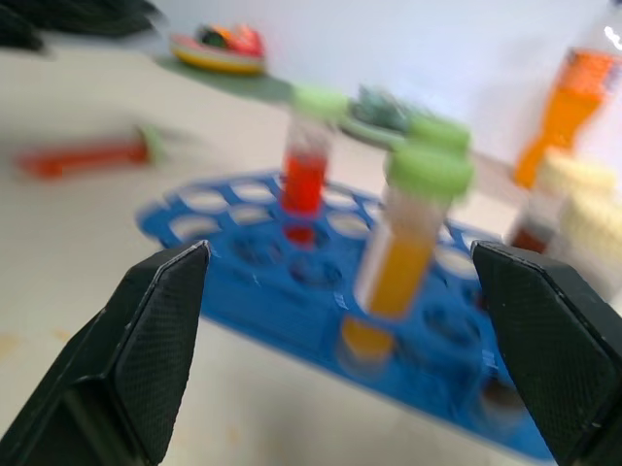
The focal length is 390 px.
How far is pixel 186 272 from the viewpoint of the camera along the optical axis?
83 mm

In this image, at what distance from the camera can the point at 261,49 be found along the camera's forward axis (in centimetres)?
82.7

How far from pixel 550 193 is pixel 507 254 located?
0.141 m

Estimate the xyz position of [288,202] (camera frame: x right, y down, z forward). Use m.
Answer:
(-0.012, -0.019, 0.248)

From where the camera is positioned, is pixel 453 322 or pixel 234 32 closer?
pixel 453 322

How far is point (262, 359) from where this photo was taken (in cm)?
20.1

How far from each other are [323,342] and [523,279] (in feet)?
0.422

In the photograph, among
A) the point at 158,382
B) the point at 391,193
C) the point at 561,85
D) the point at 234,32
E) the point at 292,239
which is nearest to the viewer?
the point at 158,382

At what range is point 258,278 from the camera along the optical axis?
188 millimetres

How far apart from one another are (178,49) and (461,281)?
2.419ft

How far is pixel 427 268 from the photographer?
0.548 feet

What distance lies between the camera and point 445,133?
0.194 metres

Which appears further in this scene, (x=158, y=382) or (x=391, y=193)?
(x=391, y=193)

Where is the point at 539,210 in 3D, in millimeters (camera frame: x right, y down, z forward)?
(125, -12, 204)

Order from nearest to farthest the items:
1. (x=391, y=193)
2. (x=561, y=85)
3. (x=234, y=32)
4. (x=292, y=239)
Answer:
(x=391, y=193) → (x=292, y=239) → (x=561, y=85) → (x=234, y=32)

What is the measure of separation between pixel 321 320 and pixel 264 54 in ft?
2.547

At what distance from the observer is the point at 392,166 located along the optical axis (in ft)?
0.505

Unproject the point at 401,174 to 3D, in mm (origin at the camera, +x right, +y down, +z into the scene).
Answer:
(38, -23, 152)

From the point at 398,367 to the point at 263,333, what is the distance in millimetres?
72

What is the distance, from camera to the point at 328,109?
0.209m

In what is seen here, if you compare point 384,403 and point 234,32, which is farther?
point 234,32

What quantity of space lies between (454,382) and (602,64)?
1.569ft

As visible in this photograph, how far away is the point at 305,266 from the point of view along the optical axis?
0.208 metres
